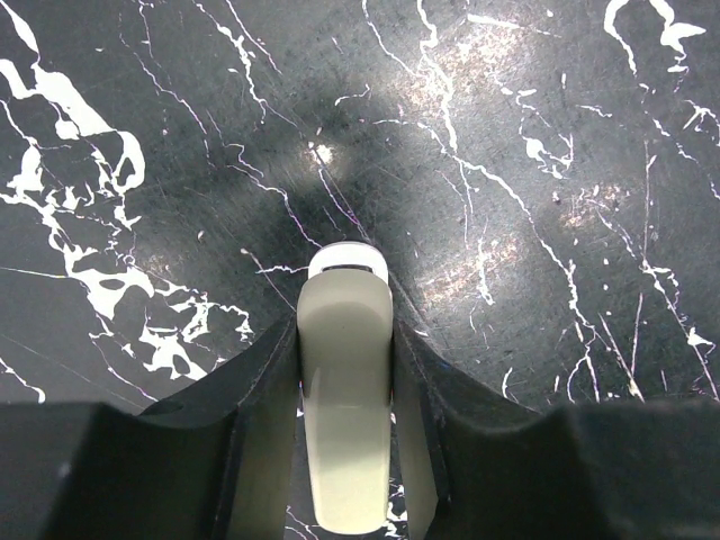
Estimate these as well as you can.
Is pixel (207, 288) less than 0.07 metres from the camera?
no
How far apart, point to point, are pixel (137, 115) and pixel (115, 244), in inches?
2.0 inches
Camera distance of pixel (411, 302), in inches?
6.9 inches
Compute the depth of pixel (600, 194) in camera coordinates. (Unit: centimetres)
16.1 centimetres
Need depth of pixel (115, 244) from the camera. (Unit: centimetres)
17.1 centimetres
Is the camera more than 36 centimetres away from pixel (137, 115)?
no
